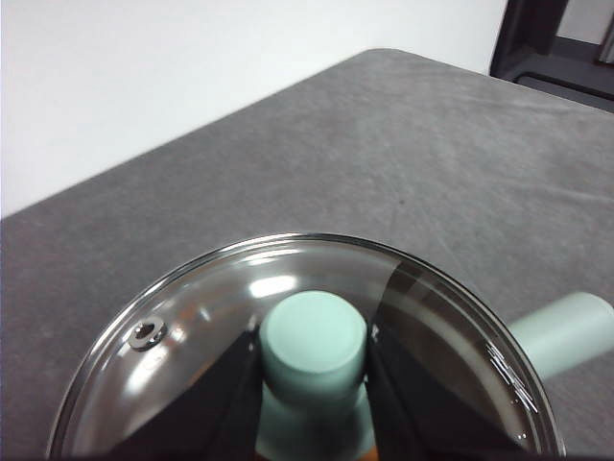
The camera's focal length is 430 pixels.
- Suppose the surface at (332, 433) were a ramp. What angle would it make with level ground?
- 48°
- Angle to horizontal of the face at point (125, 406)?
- 31°
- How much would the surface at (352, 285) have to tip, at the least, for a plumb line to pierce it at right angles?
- 39°
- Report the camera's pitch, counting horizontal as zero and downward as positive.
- 43°
